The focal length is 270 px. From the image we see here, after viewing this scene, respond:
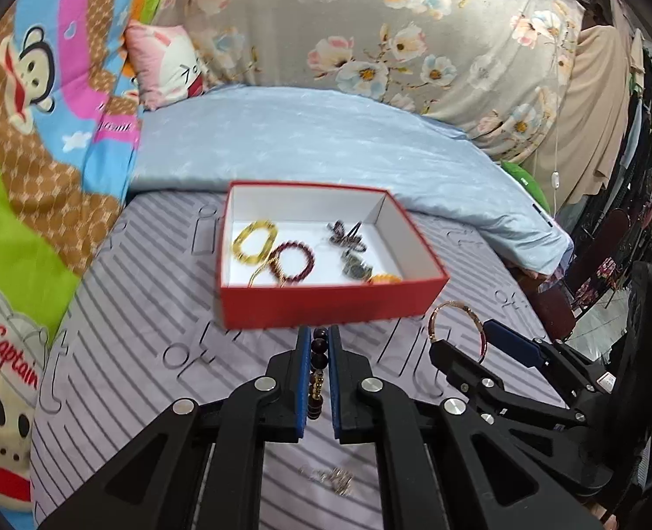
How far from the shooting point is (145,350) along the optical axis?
0.657ft

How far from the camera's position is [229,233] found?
29.7cm

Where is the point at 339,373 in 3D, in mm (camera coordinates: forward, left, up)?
(85, -5, -36)

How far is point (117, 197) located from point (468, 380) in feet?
1.59

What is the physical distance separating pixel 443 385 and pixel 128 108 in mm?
799

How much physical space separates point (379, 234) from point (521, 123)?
1.14m

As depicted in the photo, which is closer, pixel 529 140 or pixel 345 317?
pixel 345 317

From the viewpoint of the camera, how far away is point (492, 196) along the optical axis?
24.15 inches

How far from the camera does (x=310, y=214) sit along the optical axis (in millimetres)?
382

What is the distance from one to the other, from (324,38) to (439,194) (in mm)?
826

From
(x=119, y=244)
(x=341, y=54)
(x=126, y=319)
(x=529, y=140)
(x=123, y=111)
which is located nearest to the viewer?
(x=126, y=319)

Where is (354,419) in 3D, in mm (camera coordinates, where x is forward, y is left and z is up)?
(66, -8, -43)

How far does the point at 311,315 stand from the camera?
0.820ft

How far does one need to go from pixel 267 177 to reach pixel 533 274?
66.3cm

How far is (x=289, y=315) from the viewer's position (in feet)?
0.79

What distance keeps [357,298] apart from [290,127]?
1.770ft

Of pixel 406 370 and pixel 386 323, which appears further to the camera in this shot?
pixel 386 323

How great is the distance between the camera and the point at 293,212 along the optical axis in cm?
37.2

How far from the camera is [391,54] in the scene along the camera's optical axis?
0.83 m

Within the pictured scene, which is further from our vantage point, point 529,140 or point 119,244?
point 529,140

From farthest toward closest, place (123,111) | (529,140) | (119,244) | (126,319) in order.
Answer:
(529,140) > (123,111) > (119,244) > (126,319)

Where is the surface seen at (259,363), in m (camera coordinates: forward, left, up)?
(0.225, 0.060, -0.089)

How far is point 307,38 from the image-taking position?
77.1 cm
